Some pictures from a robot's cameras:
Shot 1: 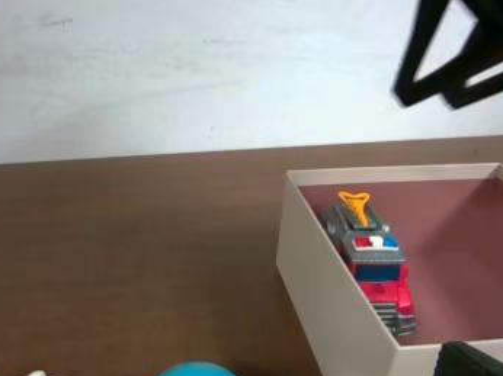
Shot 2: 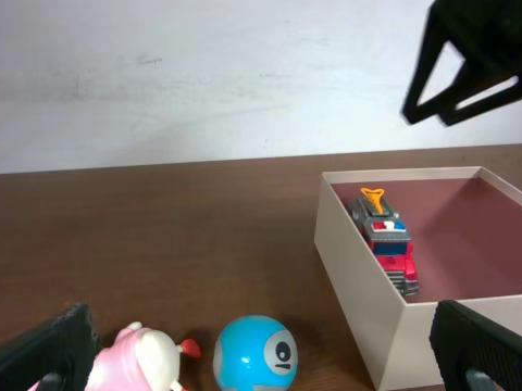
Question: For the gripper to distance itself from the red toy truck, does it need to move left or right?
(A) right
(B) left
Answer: B

